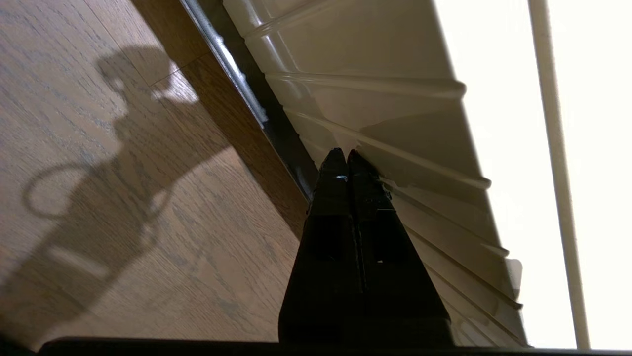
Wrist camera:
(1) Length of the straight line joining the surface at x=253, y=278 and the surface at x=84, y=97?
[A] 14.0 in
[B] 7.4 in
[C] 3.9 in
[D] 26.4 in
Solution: [A] 14.0 in
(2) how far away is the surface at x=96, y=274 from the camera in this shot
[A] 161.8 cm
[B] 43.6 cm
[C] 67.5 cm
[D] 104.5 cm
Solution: [B] 43.6 cm
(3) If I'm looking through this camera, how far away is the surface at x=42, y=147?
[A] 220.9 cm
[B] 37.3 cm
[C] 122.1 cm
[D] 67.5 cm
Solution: [B] 37.3 cm
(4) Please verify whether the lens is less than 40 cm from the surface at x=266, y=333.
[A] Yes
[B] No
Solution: [B] No
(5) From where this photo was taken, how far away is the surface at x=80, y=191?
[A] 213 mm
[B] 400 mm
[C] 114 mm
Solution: [B] 400 mm
